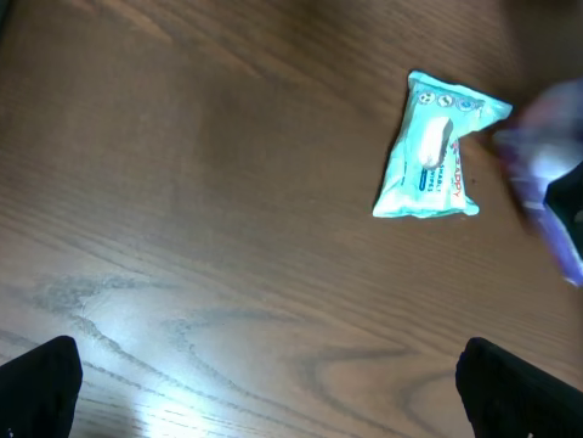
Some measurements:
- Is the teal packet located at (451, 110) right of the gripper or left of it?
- right
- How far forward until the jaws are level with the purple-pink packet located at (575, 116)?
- approx. 10.2 inches
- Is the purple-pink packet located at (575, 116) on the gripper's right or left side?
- right
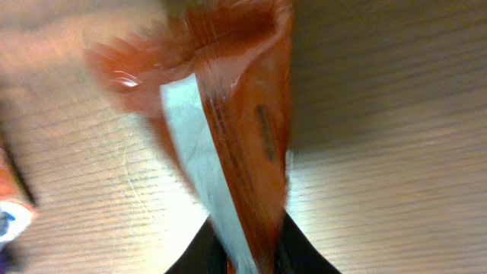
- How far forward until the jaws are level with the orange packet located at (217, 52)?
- approx. 0.6 inches
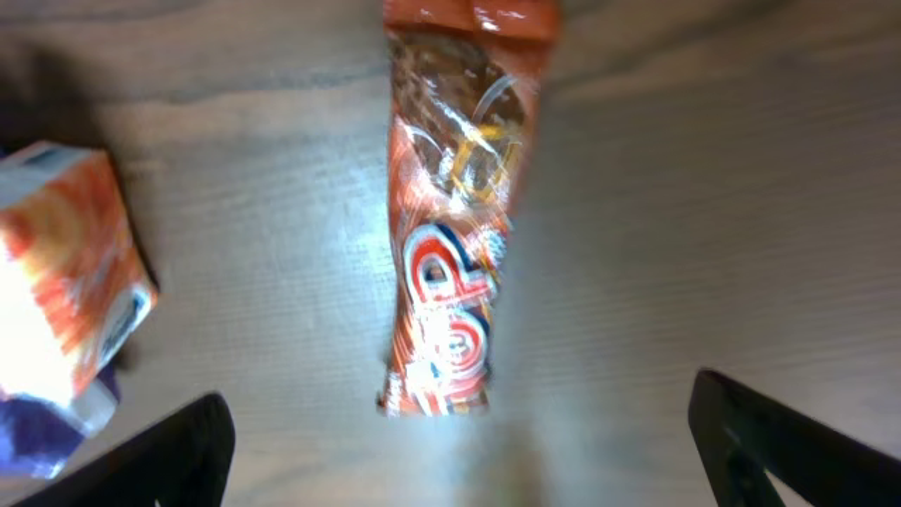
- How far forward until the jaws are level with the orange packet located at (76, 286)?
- approx. 2.1 inches
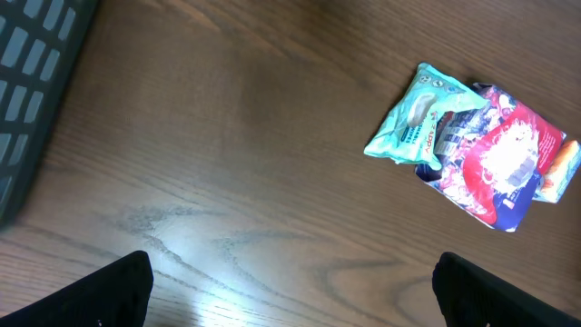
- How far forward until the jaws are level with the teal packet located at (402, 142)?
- approx. 8.8 inches
